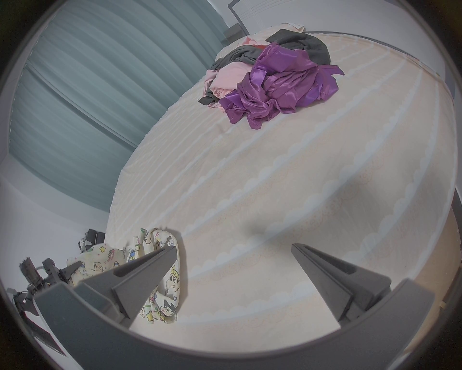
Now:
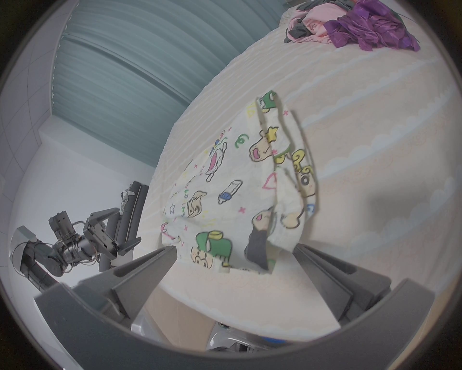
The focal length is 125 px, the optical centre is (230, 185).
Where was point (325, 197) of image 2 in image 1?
[190, 289]
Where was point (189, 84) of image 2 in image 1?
[133, 129]
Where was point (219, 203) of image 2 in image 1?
hidden
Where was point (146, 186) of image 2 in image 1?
[102, 235]
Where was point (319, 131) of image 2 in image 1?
[190, 242]
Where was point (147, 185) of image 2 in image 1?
[103, 234]
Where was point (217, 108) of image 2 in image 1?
[147, 179]
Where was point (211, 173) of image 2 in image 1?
hidden
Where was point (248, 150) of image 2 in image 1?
hidden
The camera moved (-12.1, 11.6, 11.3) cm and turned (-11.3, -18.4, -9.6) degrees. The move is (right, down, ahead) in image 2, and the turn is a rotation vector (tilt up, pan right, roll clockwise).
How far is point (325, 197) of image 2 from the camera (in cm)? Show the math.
In image 1: (190, 289)
Lens distortion: too large to triangulate
Depth ≈ 10.0 cm
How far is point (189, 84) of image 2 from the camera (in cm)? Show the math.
In image 1: (133, 129)
Lens distortion: too large to triangulate
Depth ≈ 114.1 cm
